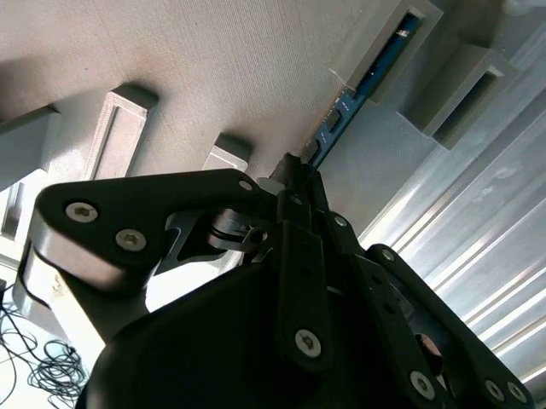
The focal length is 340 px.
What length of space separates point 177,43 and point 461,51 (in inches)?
4.42

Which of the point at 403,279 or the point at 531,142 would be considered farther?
the point at 531,142

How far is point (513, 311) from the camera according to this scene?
0.705 ft

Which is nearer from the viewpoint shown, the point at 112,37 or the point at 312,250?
the point at 312,250

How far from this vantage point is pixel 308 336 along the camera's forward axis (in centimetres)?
6.8

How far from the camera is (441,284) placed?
0.672 ft

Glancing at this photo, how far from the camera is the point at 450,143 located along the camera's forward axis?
0.426 ft

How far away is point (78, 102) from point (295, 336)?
143 millimetres

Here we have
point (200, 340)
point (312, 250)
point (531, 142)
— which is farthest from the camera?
point (531, 142)

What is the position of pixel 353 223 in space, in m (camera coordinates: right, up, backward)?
(0.043, -0.012, -0.179)

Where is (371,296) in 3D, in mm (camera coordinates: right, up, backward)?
(26, -24, -87)

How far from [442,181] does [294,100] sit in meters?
0.086

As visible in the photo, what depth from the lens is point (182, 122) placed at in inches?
6.02

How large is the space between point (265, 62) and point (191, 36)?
1.23 inches

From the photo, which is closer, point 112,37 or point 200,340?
point 200,340

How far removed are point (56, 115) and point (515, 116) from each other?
0.210 metres

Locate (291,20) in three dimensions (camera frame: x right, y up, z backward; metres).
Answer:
(0.008, 0.071, -0.131)

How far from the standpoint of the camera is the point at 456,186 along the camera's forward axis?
0.562 ft

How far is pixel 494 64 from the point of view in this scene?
11.6cm

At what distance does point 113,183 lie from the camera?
90 mm

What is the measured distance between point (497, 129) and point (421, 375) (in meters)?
0.133

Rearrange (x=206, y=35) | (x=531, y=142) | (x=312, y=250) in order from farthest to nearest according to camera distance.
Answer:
(x=531, y=142), (x=206, y=35), (x=312, y=250)

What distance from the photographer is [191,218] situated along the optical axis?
101 millimetres
